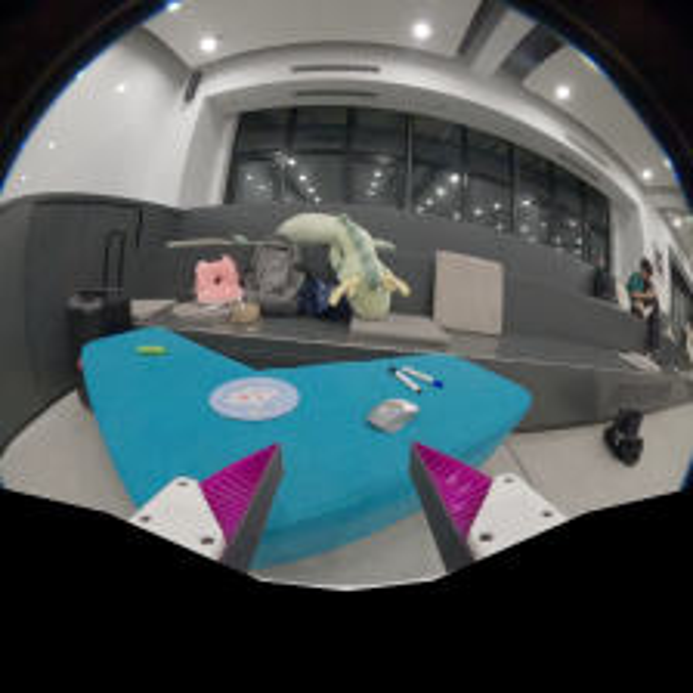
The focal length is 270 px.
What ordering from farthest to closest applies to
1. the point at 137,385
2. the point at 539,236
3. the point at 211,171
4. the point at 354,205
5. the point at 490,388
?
the point at 539,236, the point at 211,171, the point at 354,205, the point at 490,388, the point at 137,385

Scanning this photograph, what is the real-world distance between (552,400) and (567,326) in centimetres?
88.4

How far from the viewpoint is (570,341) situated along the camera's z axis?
1.581 metres

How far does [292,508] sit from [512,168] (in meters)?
4.119

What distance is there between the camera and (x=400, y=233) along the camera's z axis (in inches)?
79.17

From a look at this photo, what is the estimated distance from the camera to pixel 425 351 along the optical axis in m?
1.055

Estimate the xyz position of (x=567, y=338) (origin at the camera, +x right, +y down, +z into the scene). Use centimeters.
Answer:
(172.2, -5.1, 157.6)

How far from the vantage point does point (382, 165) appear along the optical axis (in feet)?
8.549

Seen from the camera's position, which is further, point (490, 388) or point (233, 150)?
point (233, 150)

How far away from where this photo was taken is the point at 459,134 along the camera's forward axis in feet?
7.939

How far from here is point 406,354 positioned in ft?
3.438

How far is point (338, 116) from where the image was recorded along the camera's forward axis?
236.6 centimetres

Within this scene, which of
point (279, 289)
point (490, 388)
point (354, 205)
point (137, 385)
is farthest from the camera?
point (354, 205)

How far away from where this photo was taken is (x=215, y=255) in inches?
60.02

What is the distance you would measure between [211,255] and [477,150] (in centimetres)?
335.6

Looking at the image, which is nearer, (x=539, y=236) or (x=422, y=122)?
(x=422, y=122)

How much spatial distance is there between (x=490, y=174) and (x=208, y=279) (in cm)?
341.6

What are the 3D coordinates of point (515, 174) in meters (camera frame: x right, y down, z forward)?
(2.259, -2.289, 2.522)

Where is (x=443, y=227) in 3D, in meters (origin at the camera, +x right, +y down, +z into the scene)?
(0.799, -0.970, 1.980)

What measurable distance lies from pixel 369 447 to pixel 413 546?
464 mm

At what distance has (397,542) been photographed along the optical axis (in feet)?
2.048

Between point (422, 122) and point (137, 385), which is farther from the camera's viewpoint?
point (422, 122)

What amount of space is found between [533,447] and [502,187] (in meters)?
3.201
